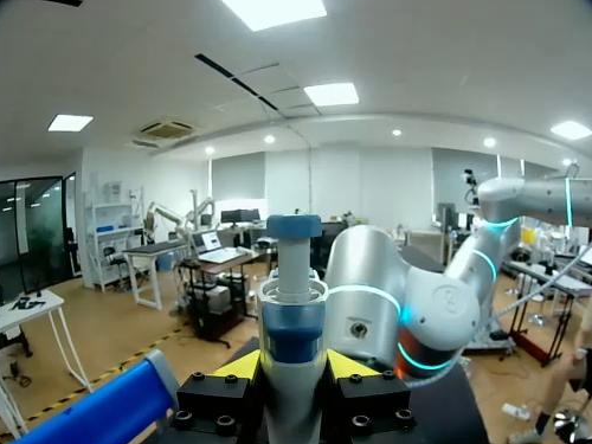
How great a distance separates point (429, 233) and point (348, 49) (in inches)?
151.92

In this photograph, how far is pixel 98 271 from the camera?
3.240 m

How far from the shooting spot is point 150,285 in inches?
134.98

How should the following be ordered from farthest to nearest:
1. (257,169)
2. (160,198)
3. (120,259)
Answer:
(257,169) > (160,198) > (120,259)

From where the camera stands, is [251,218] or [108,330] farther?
[251,218]

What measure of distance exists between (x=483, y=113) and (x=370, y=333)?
3818 mm

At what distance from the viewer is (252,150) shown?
5.536 meters

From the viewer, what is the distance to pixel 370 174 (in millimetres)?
5048

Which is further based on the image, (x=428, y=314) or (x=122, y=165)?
(x=122, y=165)

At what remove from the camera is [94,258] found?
3337mm

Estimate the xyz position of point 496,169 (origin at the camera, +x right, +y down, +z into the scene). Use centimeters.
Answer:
(441.6, -135.4, 419.2)

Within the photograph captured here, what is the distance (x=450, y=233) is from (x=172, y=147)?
18.429 ft

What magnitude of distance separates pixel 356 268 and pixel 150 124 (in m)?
4.096

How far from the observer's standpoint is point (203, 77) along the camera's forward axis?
87.40 inches

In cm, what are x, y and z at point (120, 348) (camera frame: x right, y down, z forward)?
(-167.0, 112.5, 171.1)

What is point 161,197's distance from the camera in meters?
4.983

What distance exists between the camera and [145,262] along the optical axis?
4.171 meters
